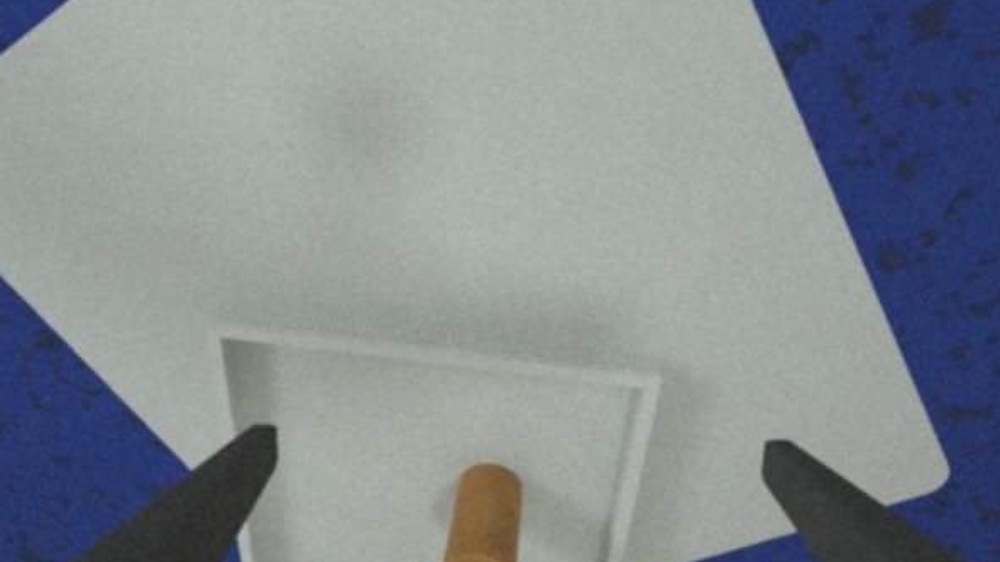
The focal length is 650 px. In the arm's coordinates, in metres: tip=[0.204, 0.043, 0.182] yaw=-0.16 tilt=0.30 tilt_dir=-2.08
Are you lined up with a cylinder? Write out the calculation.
Cylinder: at (484, 535)
Where the gripper would land: (543, 222)
Gap right in the picture ≈ -0.014 m
Gap up in the picture ≈ -0.125 m
Picture right, in the arm's axes = (cos(yaw), sin(yaw)) = (cos(-0.16), sin(-0.16)) = (0.987, -0.159)
Picture up, in the arm's axes = (-sin(yaw), cos(yaw)) = (0.159, 0.987)
Move = gap right * picture right + gap up * picture up = -0.014 * (0.987, -0.159) + (-0.125) * (0.159, 0.987) = (-0.034, -0.121) m
Goal = tip + move = (0.204, 0.043) + (-0.034, -0.121) = (0.170, -0.078) m
Distance to move = sqrt((-0.034)^2 + (-0.121)^2) = 0.126 m
Lined up (within 0.02 m)? 0.126 >= 0.02, so no
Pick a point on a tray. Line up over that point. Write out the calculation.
Tray: at (412, 454)
Where the gripper would land: (543, 222)
Gap right in the picture ≈ -0.054 m
Gap up in the picture ≈ -0.125 m
Picture right, in the arm's axes = (cos(yaw), sin(yaw)) = (cos(-0.16), sin(-0.16)) = (0.987, -0.159)
Picture up, in the arm's axes = (-sin(yaw), cos(yaw)) = (0.159, 0.987)
Move = gap right * picture right + gap up * picture up = -0.054 * (0.987, -0.159) + (-0.125) * (0.159, 0.987) = (-0.073, -0.115) m
Goal = tip + move = (0.204, 0.043) + (-0.073, -0.115) = (0.131, -0.072) m
Distance to move = sqrt((-0.073)^2 + (-0.115)^2) = 0.136 m
Lined up already (within 0.02 m)? 0.136 >= 0.02, so no
